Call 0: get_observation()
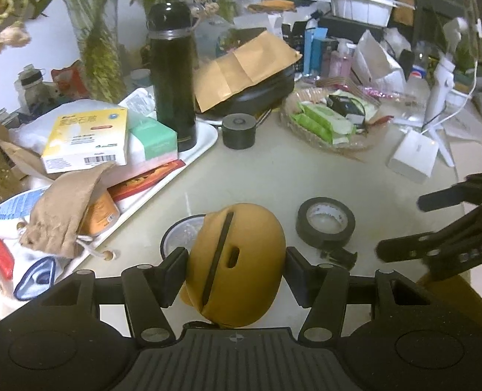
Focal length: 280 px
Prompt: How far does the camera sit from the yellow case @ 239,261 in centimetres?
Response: Approximately 12.5 centimetres

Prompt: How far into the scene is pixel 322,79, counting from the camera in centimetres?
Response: Approximately 61.2 centimetres

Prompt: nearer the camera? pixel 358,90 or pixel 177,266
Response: Pixel 177,266

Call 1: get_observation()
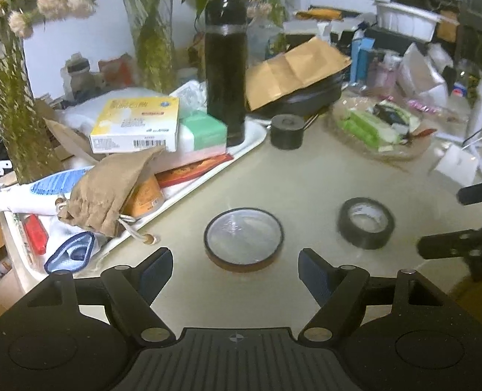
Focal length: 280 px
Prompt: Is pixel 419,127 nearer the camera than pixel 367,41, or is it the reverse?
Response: Pixel 419,127

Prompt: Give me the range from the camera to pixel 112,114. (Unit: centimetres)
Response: Approximately 32.8 centimetres

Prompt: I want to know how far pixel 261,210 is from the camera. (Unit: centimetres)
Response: Approximately 32.9 centimetres

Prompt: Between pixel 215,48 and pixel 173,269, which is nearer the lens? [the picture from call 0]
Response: Pixel 173,269

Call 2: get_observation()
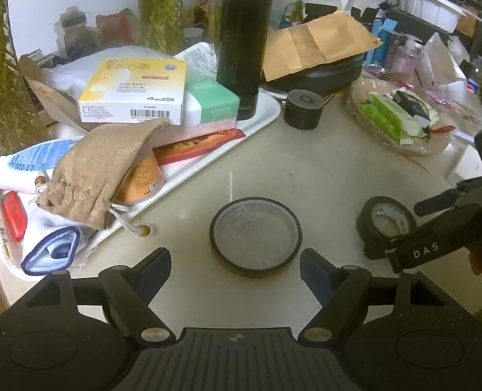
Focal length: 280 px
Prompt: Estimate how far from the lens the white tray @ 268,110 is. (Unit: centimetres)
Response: Approximately 40.4 centimetres

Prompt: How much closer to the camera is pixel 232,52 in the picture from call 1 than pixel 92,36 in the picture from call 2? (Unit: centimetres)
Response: 17.8 centimetres

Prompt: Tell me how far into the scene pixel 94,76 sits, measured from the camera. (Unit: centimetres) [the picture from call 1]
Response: Approximately 65.1 centimetres

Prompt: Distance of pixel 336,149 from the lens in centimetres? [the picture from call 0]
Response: Approximately 44.9 centimetres

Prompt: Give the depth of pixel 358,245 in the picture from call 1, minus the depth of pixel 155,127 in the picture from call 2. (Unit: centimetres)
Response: 5.8 centimetres

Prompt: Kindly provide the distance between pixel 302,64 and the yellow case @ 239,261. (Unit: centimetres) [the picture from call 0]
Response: Approximately 74.5 centimetres

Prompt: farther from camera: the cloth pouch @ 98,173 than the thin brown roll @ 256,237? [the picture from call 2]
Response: No

